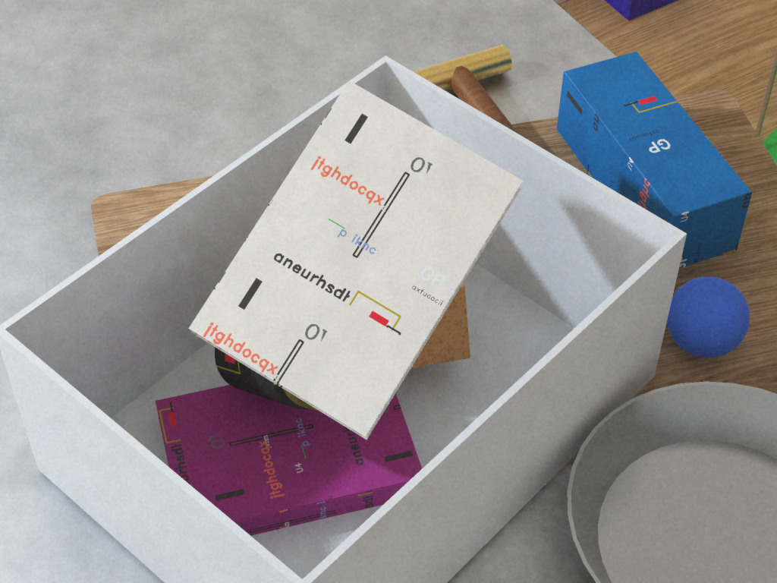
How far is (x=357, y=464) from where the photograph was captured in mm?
1094

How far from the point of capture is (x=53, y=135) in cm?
137.9

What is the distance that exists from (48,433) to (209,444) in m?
0.126

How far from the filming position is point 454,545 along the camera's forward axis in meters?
1.027

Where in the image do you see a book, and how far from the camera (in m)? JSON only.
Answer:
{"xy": [282, 458], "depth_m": 1.098}

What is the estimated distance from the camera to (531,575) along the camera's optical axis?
106.4 centimetres

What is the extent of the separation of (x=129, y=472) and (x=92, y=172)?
1.500 feet

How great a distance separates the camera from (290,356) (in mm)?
1012

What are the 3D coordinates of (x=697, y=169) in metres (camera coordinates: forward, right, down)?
(1.240, 0.266, -0.105)

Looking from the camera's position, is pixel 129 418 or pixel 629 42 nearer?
pixel 129 418

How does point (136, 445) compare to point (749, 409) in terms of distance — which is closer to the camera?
point (136, 445)

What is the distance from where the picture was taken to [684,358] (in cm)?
119.6

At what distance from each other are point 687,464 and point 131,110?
2.095 feet

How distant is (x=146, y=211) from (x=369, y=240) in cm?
35.0

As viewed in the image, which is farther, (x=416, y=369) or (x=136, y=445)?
(x=416, y=369)

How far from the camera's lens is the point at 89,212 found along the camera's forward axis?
1.310 meters

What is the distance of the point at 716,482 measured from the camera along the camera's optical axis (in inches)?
43.84

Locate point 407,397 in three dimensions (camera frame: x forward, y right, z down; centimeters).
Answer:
(116.5, 1.6, 8.6)
